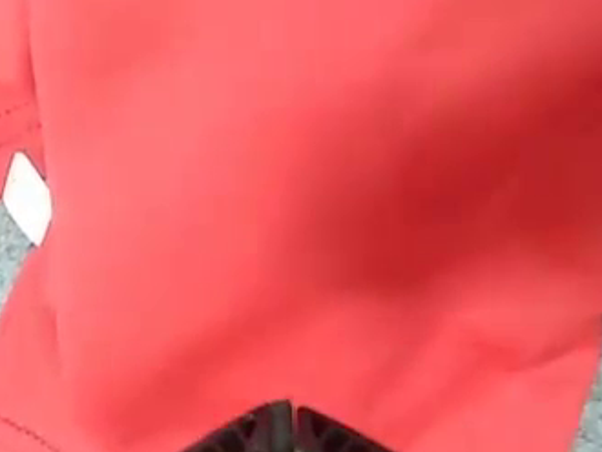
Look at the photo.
(1) What's the distance to the spot at pixel 269,287 from the camera position? Spell it out.
Solution: Fifteen centimetres.
(2) the depth at the spot at pixel 588,183? Spell it out.
Solution: Fifteen centimetres.
(3) Quick one: depth of the spot at pixel 300,168? Spell it out.
Solution: Thirteen centimetres.
(4) Checking: how far is the spot at pixel 458,132 from the spot at pixel 6,405? Spell it out.
Solution: Fourteen centimetres.
